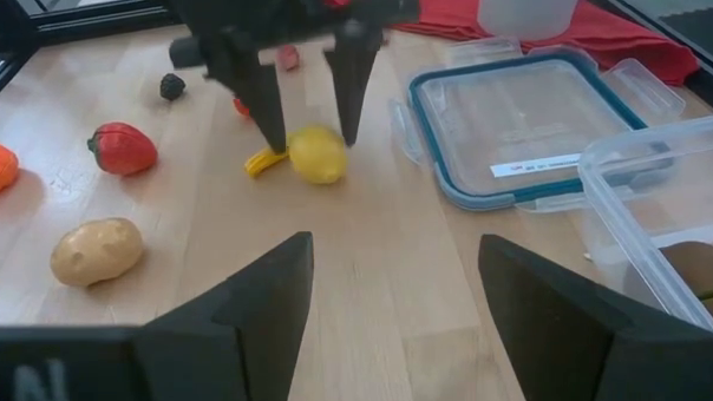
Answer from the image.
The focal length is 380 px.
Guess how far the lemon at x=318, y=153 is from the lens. Roughly 277 mm.
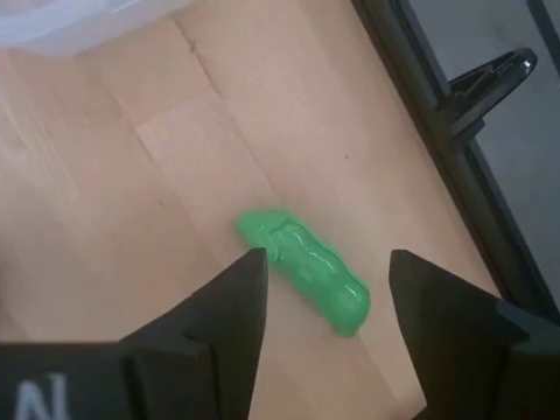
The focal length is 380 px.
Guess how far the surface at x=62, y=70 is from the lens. Roughly 180 mm.
